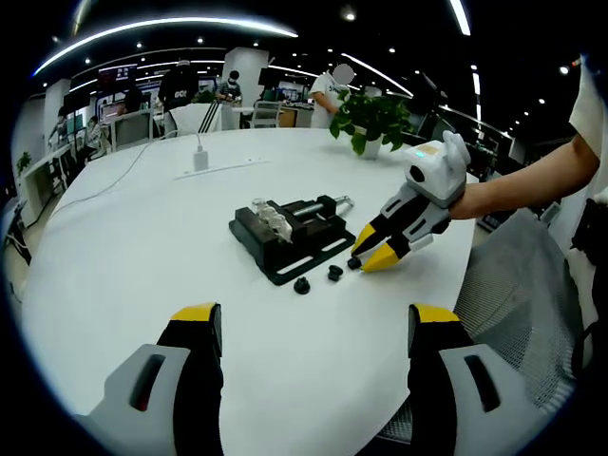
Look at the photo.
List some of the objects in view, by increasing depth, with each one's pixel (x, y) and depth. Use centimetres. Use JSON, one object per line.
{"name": "small black knob", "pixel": [415, 173], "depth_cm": 21.1}
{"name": "small black knob", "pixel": [301, 286], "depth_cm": 21.3}
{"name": "small black knob", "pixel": [334, 273], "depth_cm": 23.5}
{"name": "clear plastic part", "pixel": [278, 223], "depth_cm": 23.9}
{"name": "clear plastic part", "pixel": [266, 213], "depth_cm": 24.8}
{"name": "small black knob", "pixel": [353, 263], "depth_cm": 25.6}
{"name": "clear plastic part", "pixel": [257, 204], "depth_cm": 25.6}
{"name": "black bench vise", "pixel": [318, 234], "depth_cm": 27.7}
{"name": "white power adapter", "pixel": [200, 161], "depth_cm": 44.3}
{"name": "green potted plant", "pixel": [371, 122], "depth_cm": 69.9}
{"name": "green potted plant", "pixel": [203, 96], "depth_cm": 262.8}
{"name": "gray mesh chair", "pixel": [266, 114], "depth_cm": 313.3}

